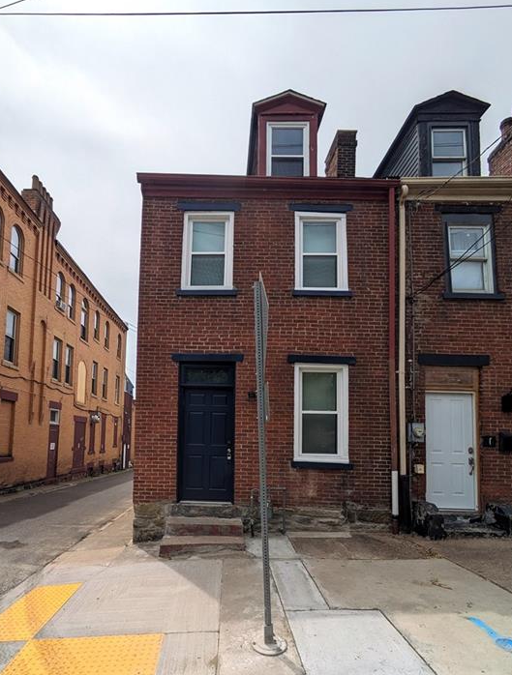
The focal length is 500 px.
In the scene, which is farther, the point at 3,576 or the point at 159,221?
the point at 159,221

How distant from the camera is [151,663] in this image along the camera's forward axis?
3.86m

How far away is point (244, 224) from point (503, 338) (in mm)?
4975

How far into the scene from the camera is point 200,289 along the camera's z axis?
8725mm

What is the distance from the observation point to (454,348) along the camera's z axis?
8.78m

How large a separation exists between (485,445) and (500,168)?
5.94 metres

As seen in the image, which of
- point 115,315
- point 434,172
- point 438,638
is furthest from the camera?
point 115,315

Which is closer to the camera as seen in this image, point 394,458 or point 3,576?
point 3,576

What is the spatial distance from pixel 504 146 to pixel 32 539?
39.4ft

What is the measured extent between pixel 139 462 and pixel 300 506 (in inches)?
108

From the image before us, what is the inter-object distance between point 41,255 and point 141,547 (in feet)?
49.7

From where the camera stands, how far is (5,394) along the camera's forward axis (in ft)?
53.6

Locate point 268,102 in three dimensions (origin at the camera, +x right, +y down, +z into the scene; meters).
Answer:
(0.25, -4.78, 10.35)

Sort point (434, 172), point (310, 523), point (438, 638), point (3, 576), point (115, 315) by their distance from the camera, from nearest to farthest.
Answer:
1. point (438, 638)
2. point (3, 576)
3. point (310, 523)
4. point (434, 172)
5. point (115, 315)

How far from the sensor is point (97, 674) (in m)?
3.71

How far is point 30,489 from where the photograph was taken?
59.3ft

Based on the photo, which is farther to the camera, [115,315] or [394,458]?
[115,315]

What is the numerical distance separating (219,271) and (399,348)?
11.3ft

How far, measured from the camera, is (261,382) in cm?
409

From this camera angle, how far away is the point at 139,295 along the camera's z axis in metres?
8.72

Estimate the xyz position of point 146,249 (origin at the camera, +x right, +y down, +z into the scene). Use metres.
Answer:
(-1.93, -1.56, 8.83)

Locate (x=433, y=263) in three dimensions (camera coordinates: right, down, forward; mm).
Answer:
(3171, -1324, 9048)

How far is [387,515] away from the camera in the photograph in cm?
821
